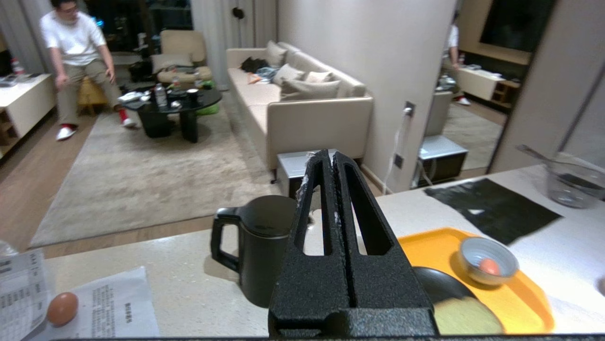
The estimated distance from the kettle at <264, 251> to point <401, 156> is 1.90 meters.
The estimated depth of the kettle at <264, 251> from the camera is 0.52 meters.
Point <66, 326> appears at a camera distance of 0.55 meters.
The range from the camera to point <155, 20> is 4.24 meters.
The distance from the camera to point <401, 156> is 2.23 meters.
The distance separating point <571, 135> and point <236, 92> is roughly 3.04 meters.
